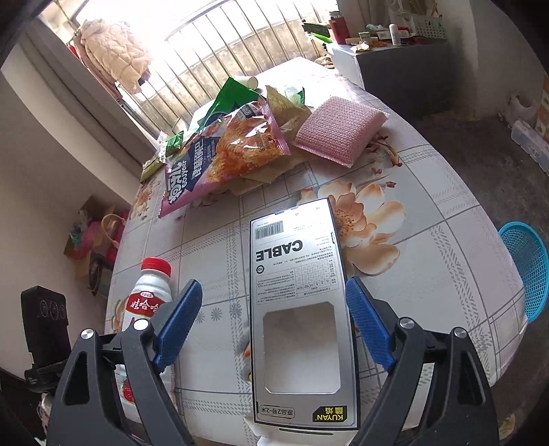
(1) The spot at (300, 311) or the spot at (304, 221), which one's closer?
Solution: The spot at (300, 311)
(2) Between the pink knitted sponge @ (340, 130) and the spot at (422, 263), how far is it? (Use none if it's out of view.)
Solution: Around 15.8 centimeters
